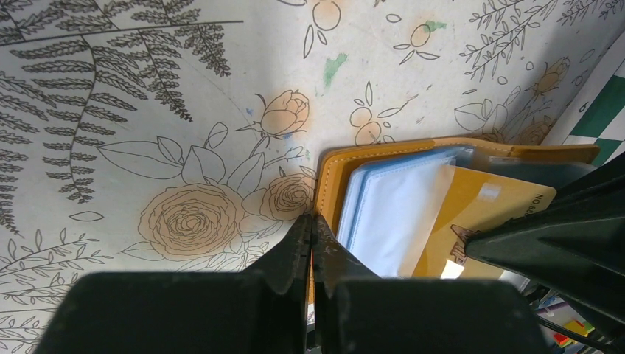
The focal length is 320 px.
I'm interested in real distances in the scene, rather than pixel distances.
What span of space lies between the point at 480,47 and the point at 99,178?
0.151m

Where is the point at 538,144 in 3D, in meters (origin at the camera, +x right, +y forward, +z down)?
(0.135, 0.189, -0.022)

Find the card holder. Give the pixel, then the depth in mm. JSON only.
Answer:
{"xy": [332, 184], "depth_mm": 137}

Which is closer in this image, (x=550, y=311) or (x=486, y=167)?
(x=486, y=167)

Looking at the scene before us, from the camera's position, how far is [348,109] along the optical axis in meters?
0.123

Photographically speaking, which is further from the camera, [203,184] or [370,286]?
[203,184]

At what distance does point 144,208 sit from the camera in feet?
0.375

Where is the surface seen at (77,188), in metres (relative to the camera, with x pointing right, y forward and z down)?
(-0.077, 0.101, 0.003)

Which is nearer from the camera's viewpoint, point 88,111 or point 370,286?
point 370,286

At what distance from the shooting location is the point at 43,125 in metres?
0.088

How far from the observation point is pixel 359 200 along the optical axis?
14.0 cm

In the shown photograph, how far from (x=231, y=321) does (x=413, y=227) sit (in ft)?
0.497

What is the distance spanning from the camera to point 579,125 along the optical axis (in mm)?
191

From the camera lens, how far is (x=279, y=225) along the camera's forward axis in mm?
146

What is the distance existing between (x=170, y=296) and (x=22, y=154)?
0.092 m

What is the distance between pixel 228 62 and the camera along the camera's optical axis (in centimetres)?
9.6

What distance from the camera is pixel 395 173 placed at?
0.142 m

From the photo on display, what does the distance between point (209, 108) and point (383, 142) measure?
0.075 m
